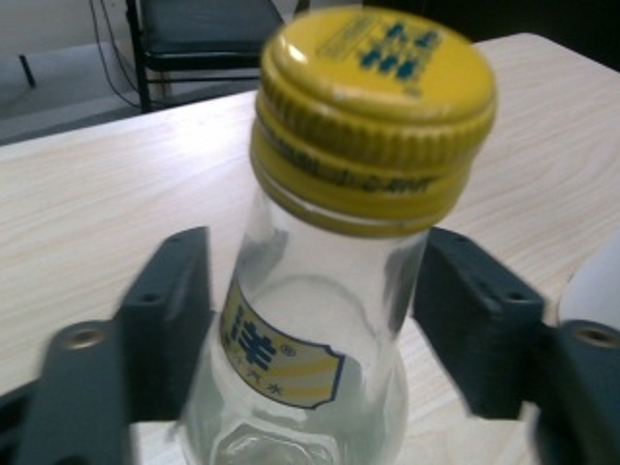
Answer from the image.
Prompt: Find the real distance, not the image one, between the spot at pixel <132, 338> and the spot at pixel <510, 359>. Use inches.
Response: Approximately 2.6 inches.

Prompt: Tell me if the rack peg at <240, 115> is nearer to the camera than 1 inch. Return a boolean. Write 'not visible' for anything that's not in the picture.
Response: not visible

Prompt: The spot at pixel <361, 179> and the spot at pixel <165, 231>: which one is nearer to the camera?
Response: The spot at pixel <361, 179>.

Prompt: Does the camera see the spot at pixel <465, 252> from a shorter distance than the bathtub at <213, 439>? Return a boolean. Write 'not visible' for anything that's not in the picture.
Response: not visible

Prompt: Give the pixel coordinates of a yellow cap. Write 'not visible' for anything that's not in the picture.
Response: <372, 117>

